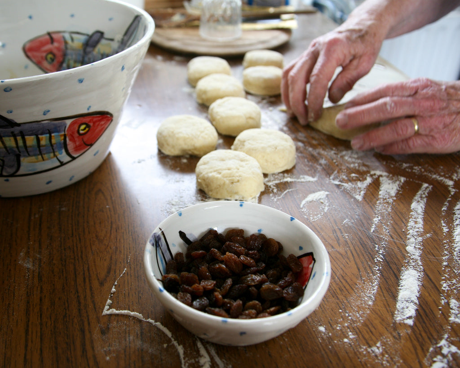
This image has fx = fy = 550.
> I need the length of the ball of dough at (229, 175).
The estimate for the length of the ball of dough at (229, 175) is 6.7 centimetres.
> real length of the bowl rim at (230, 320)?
The overall length of the bowl rim at (230, 320) works out to 12.3 centimetres.
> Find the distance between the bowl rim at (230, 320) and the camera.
The bowl rim at (230, 320) appears at a camera distance of 35.2 centimetres.
